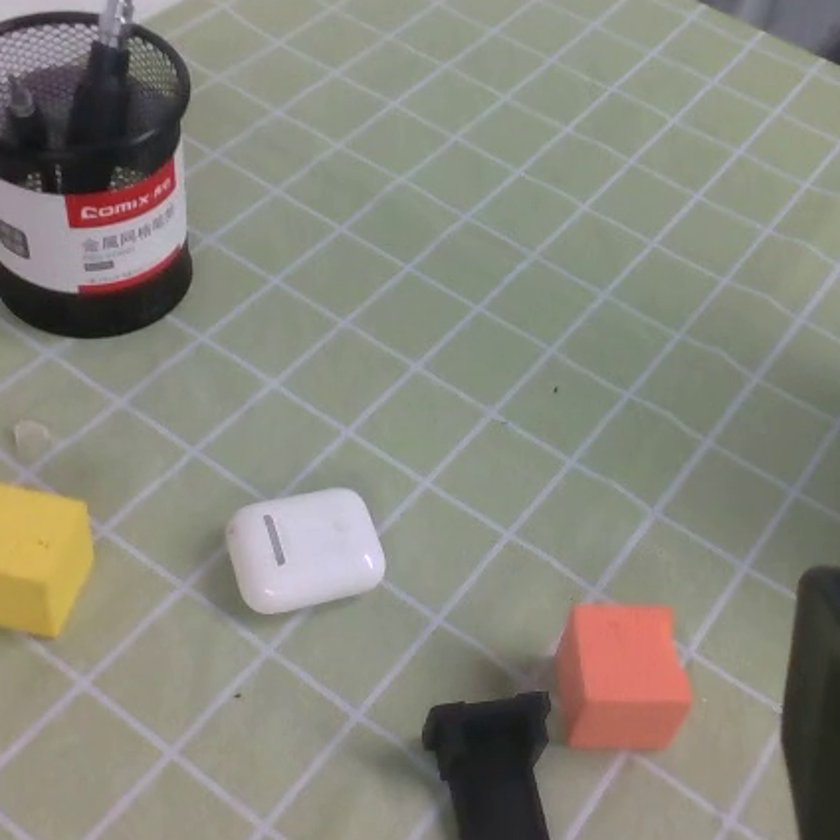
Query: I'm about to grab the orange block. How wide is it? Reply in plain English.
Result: 1.9 inches or so.
